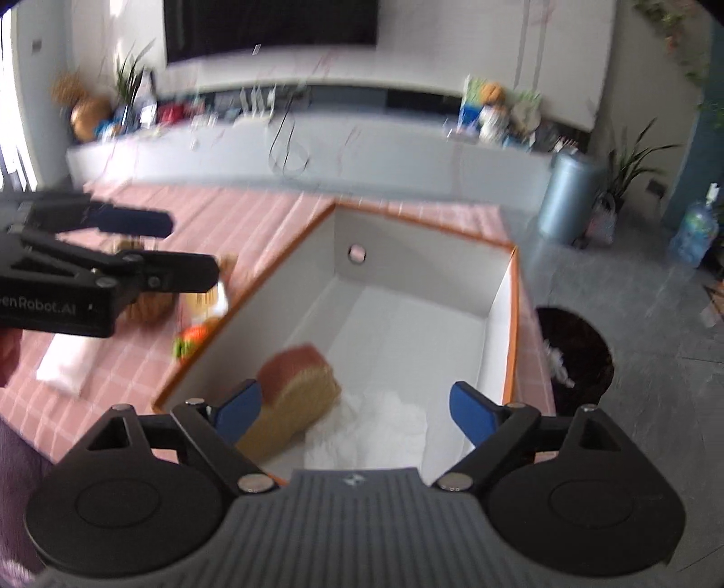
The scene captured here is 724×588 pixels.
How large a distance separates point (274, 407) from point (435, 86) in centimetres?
170.0

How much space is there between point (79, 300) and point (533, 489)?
14.1 cm

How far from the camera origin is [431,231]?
354mm

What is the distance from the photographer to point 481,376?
12.94 inches

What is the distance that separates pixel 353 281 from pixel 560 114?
65.58 inches

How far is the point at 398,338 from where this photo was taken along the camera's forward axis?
0.38 meters

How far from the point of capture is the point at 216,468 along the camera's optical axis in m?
0.06

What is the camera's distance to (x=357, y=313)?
1.344ft

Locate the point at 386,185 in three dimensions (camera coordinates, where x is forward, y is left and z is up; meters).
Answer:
(1.575, -0.136, 0.582)

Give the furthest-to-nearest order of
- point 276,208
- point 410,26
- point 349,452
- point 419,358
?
point 410,26 > point 276,208 > point 419,358 > point 349,452

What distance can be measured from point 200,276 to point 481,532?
15.5cm

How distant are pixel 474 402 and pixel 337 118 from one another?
1641mm

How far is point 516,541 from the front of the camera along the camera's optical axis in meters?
0.04

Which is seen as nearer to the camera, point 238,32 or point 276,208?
point 276,208

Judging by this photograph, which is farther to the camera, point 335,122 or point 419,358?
point 335,122

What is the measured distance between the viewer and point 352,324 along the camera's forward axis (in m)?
0.40

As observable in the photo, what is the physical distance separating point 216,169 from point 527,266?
63.78 inches

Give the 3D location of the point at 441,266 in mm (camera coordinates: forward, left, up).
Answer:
(379, -95, 44)

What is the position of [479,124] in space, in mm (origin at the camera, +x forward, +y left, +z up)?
(1448, -604, 905)

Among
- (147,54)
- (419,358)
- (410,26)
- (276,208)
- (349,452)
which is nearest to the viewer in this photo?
(349,452)

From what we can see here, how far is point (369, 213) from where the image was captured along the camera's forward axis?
36.5 centimetres

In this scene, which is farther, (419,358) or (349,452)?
(419,358)

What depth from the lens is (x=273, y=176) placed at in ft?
5.34
